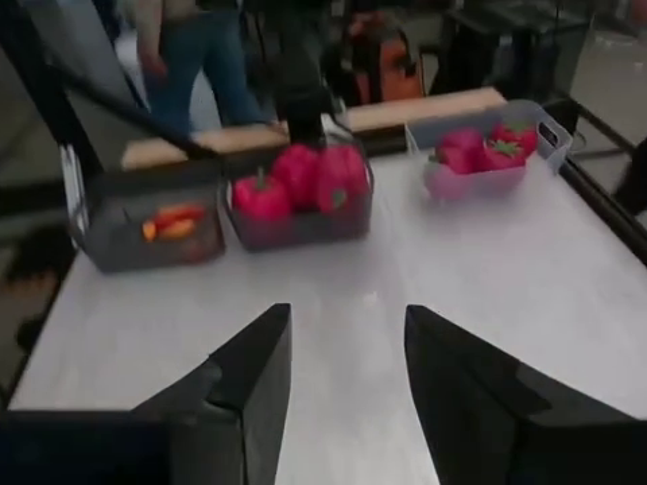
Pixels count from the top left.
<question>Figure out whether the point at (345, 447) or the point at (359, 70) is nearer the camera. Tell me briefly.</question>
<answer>The point at (345, 447), by the look of it.</answer>
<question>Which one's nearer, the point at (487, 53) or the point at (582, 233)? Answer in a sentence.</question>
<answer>That would be the point at (582, 233).</answer>
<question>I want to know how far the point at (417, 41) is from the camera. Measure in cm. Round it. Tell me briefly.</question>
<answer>209 centimeters.</answer>
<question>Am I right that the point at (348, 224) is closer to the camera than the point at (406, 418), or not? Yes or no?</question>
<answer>no</answer>
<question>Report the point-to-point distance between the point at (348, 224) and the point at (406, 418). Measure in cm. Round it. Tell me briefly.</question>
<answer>Somewhere around 25 centimeters.</answer>
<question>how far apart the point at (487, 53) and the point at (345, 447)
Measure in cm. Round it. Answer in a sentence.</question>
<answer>The distance is about 211 centimeters.</answer>
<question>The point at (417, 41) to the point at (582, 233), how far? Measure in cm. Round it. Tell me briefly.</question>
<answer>roughly 181 centimeters</answer>
